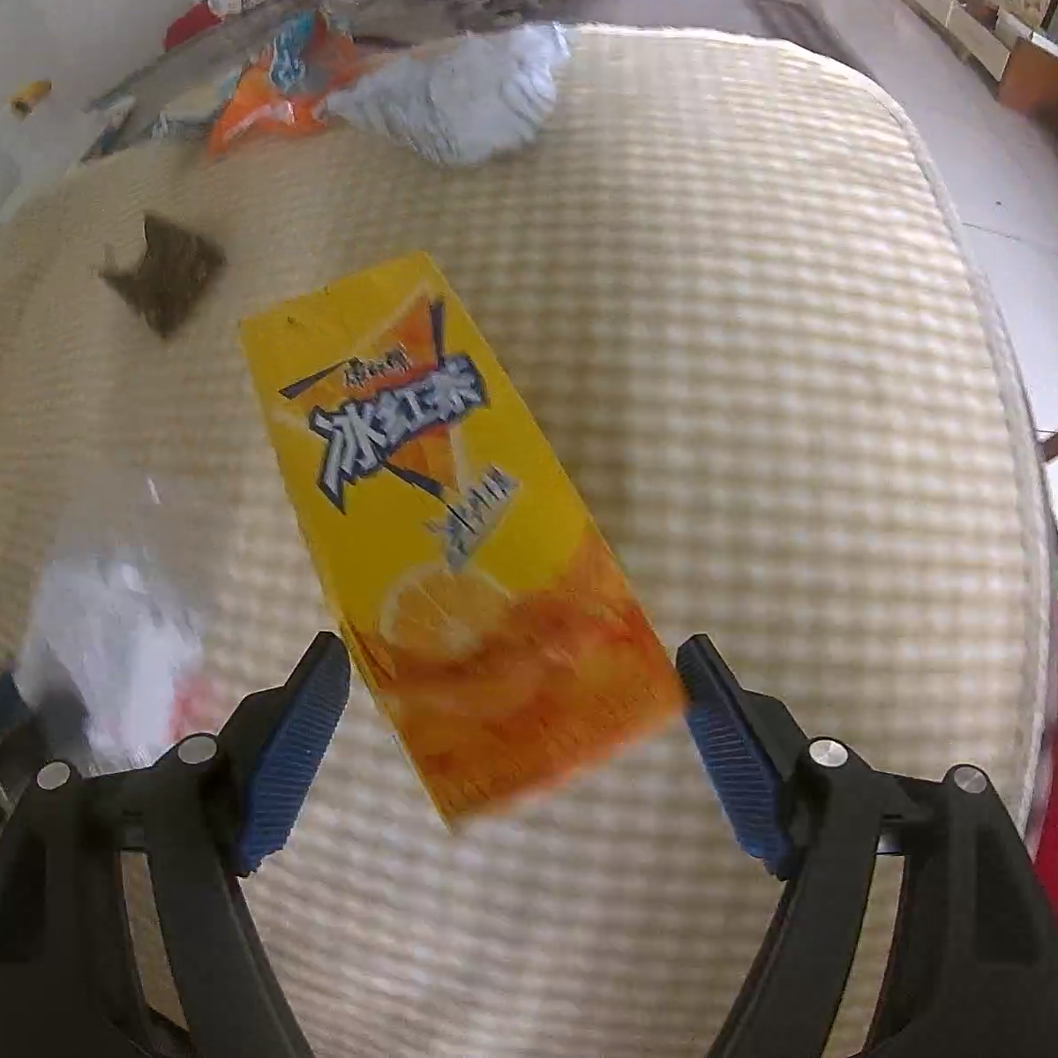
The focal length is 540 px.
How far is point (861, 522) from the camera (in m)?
0.131
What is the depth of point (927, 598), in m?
0.121
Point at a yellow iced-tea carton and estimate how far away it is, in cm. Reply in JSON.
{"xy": [440, 529], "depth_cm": 10.7}
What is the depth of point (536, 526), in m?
0.109
